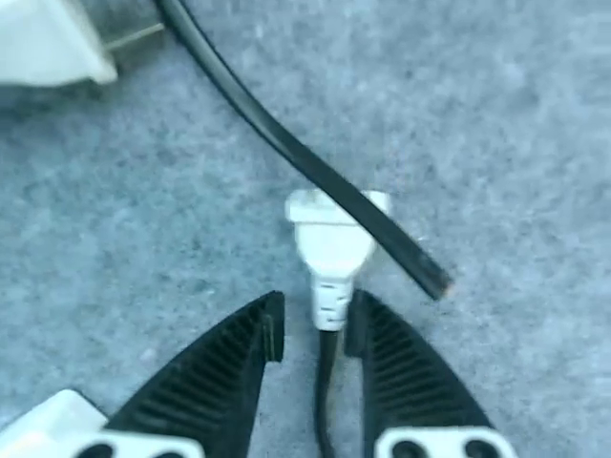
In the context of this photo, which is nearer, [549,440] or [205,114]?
[205,114]

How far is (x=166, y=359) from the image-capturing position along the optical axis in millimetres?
137

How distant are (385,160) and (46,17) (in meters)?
0.079

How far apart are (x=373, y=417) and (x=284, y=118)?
7.1 centimetres

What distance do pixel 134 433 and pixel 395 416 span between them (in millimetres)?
48

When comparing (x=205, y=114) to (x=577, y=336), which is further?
(x=577, y=336)

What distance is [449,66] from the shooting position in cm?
10.1

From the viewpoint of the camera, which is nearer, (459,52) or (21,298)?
(459,52)

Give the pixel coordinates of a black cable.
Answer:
(305,157)

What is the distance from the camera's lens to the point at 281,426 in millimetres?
146

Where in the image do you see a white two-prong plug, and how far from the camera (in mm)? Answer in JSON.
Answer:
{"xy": [329, 234], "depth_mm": 104}

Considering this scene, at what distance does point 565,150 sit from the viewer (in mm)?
108

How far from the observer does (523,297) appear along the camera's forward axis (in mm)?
125

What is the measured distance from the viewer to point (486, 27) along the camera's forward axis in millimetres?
98

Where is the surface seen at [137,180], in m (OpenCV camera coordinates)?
(-0.047, -0.013, 0.115)

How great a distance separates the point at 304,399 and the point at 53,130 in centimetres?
10.7

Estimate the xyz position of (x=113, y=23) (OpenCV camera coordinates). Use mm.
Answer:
(-47, -48, 100)

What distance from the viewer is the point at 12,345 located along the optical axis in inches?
5.41

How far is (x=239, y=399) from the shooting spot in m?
0.090
